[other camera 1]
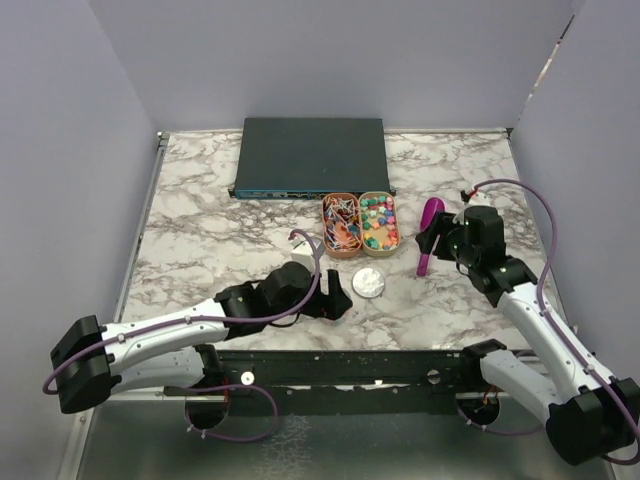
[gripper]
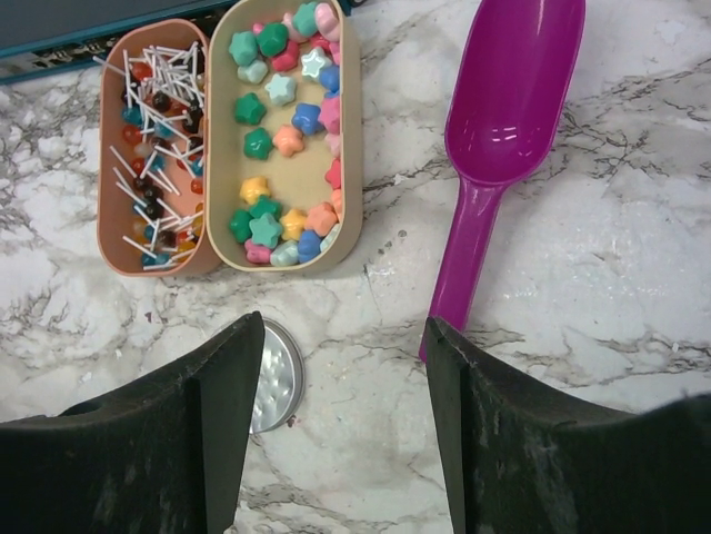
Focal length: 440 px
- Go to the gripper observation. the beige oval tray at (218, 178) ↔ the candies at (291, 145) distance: 5.6 centimetres.
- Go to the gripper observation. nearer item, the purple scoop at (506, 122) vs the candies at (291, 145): The purple scoop.
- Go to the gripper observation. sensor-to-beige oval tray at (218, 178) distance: 30.4 centimetres.
